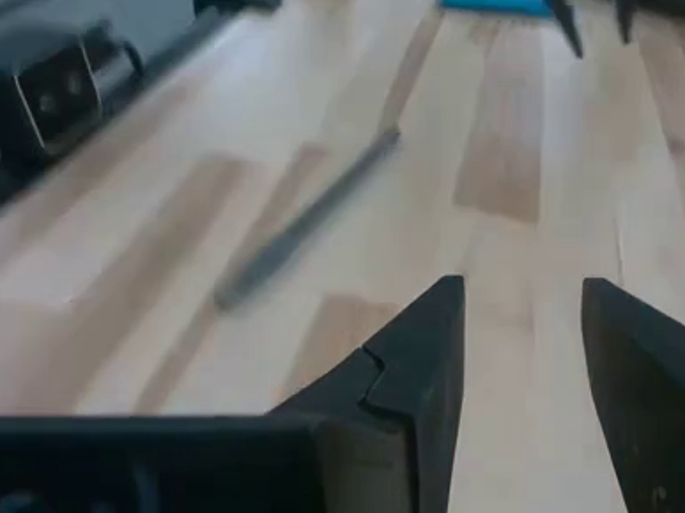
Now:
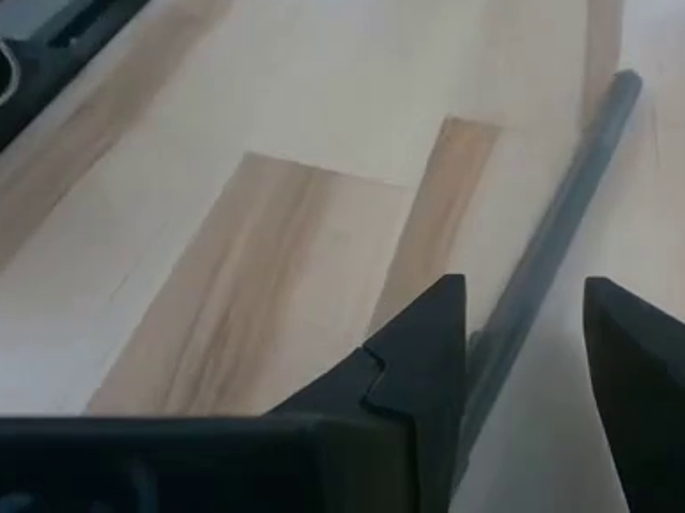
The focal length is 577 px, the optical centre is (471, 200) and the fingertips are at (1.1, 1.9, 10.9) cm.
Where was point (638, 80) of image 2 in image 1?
[397, 133]
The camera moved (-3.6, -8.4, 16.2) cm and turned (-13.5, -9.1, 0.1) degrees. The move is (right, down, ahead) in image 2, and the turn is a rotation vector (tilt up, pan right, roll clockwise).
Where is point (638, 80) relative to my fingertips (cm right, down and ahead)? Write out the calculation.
Same point in image 1: (397, 133)
Lens distortion: small
Corrected for the turn = (397, 133) rotated by (13.5, 9.1, -0.1) degrees = (488, -10)
Parallax in x = 488 - 638 = -150 px
Pixels from centre = 488 - 471 = 17 px
Depth = (focal length × move right - pixels from centre × move ahead) / parallax = (577 × (-3.6) - 17 × 16.2) / (-150) = (-2077.2 - 275.4) / (-150) = -2352.6 / (-150) = 15.7 cm
Right of the camera = (x - centre x) × depth / focal length = (638 - 471) × 15.7 / 577 = 4.5 cm
Down from the camera = (y - centre y) × depth / focal length = (80 - 200) × 15.7 / 577 = -3.3 cm
Offset = (right, down, depth) - fingertips = (4.5, -3.3, 15.7) - (1.1, 1.9, 10.9) = (3.4, -5.2, 4.8) cm
Between the fingers? no
